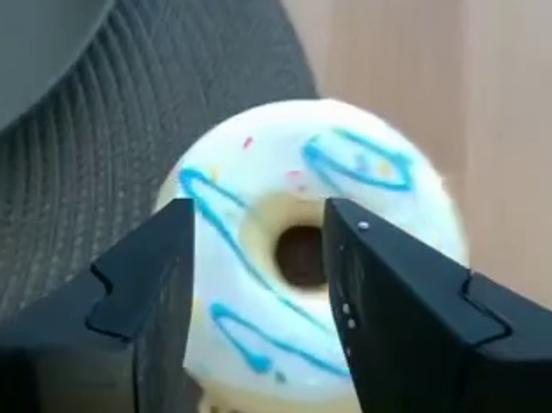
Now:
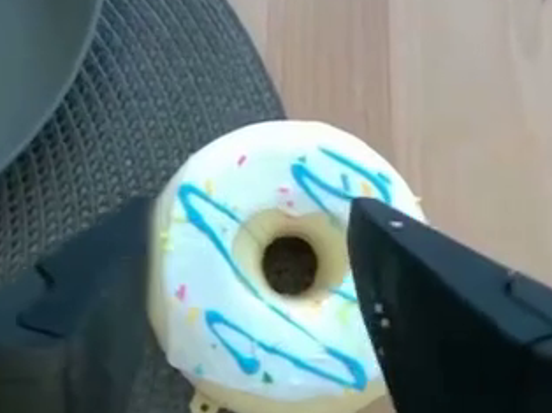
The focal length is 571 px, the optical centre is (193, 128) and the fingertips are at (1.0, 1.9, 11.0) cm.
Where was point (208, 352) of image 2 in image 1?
[214, 349]
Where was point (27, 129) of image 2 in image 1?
[44, 81]
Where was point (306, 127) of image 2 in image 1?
[323, 105]
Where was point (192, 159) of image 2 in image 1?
[214, 129]
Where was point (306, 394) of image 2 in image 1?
[324, 396]
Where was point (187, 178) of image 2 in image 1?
[193, 158]
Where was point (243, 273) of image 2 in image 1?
[251, 263]
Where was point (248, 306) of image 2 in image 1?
[257, 299]
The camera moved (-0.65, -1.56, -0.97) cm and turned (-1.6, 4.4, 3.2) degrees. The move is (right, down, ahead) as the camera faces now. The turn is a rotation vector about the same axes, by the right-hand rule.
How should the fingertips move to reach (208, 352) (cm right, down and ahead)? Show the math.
Match in image 1: (214, 349)
Lens distortion: small
Corrected for the turn = (214, 349) rotated by (1.6, -4.4, -3.2) degrees = (182, 330)
Disparity in x = 182 - 208 = -26 px
Pixels from centre = 182 - 193 = -11 px
Depth = (focal length * move right - pixels from centre * move ahead) / disparity = (571 * (-0.65) - (-11) * (-0.97)) / (-26) = (-371.15 - 10.67) / (-26) = -381.82 / (-26) = 14.7 cm
Right of the camera = (x - centre x) * depth / focal length = (208 - 193) * 14.7 / 571 = 0.4 cm
Down from the camera = (y - centre y) * depth / focal length = (352 - 128) * 14.7 / 571 = 5.8 cm
From the fingertips = (right, down, depth) - fingertips = (0.4, 5.8, 14.7) - (1.0, 1.9, 11.0) = (-0.6, 3.9, 3.7) cm
Between the fingers? no
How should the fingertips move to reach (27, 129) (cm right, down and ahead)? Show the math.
Match in image 1: (44, 81)
Lens distortion: small
Corrected for the turn = (44, 81) rotated by (1.6, -4.4, -3.2) degrees = (-7, 73)
Disparity in y = 73 - 129 = -56 px
Pixels from centre = 73 - 128 = -55 px
Depth = (focal length * move down - pixels from centre * move ahead) / disparity = (571 * (-1.56) - (-55) * (-0.97)) / (-56) = (-890.76 - 53.35) / (-56) = -944.11 / (-56) = 16.9 cm
Right of the camera = (x - centre x) * depth / focal length = (27 - 193) * 16.9 / 571 = -4.9 cm
Down from the camera = (y - centre y) * depth / focal length = (129 - 128) * 16.9 / 571 = 0.0 cm
From the fingertips = (right, down, depth) - fingertips = (-4.9, 0.0, 16.9) - (1.0, 1.9, 11.0) = (-5.9, -1.9, 5.9) cm
Between the fingers? no
